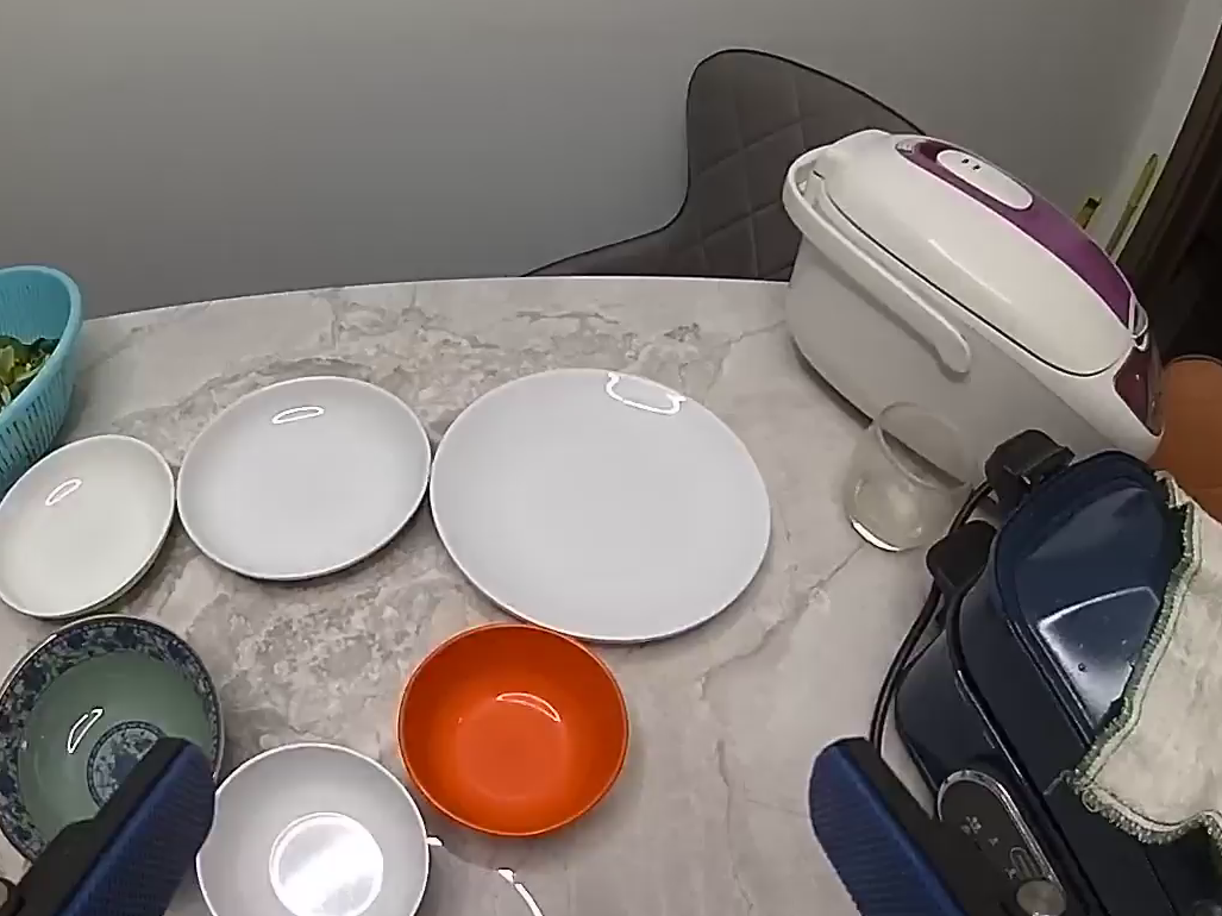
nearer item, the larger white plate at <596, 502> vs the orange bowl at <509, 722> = orange bowl
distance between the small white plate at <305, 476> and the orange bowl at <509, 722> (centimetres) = 23.2
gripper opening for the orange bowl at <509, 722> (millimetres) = 116
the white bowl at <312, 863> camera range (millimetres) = 353
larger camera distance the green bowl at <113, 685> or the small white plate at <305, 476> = small white plate
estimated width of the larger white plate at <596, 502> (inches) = 9.2
